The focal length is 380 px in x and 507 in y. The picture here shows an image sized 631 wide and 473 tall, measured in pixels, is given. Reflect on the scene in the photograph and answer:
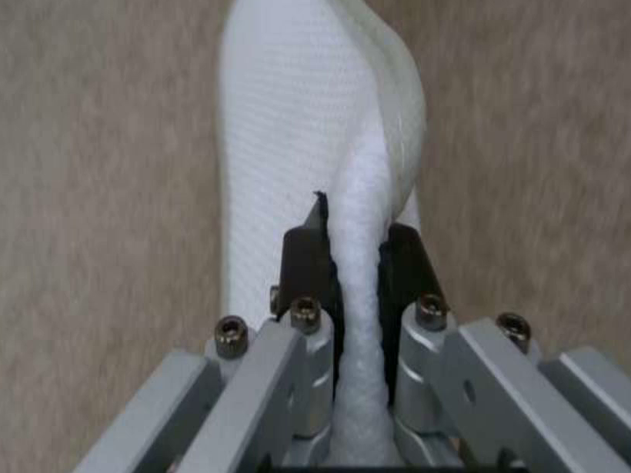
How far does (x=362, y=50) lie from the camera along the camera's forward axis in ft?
0.497

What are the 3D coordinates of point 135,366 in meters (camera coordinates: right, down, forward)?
(-0.085, 0.046, 0.177)

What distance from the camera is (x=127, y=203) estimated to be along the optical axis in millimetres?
216

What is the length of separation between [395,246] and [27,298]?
203 millimetres

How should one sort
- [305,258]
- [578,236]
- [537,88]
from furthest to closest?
[537,88] > [578,236] > [305,258]

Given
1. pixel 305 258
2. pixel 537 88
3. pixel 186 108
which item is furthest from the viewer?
pixel 186 108

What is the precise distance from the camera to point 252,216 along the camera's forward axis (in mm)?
175

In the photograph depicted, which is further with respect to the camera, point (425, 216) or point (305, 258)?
point (425, 216)

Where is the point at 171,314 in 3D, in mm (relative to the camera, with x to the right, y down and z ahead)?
(-70, 29, 184)

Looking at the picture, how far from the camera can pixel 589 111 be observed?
186mm

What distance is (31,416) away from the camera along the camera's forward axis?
177 mm

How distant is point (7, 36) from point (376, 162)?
13.87 inches

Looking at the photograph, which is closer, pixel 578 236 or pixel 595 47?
pixel 578 236

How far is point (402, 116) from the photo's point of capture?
13.4cm

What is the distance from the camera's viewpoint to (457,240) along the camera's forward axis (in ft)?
0.568

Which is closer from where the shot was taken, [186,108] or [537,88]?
[537,88]

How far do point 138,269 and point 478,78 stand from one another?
0.200m

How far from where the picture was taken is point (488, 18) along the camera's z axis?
0.727 feet

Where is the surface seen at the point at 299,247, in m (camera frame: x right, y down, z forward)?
(-0.005, 0.002, 0.116)

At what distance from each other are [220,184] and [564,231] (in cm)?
16.9

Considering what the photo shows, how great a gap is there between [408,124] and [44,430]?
0.625ft

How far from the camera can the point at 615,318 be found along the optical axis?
5.88 inches

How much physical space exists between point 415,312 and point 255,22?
0.527 ft
